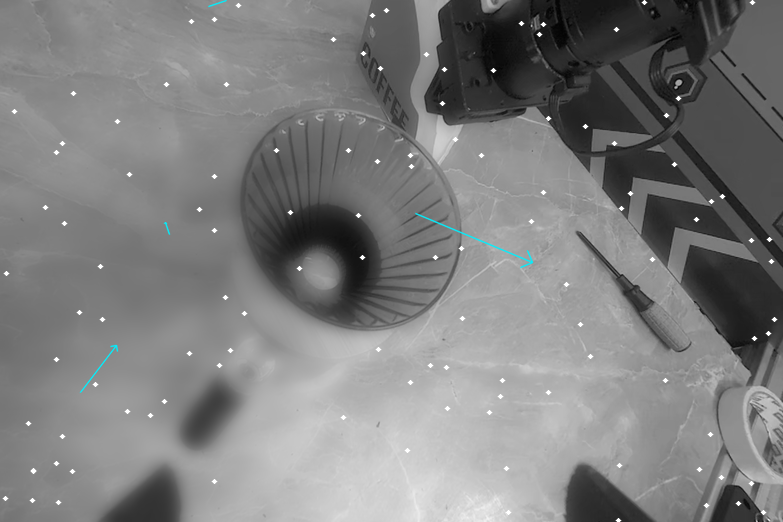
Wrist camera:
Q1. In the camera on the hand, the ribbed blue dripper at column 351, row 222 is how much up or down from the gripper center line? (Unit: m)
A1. 0.007m up

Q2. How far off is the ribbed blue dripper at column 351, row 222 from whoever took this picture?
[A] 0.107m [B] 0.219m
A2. B

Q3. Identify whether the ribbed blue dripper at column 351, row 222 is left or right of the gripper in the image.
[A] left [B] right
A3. A

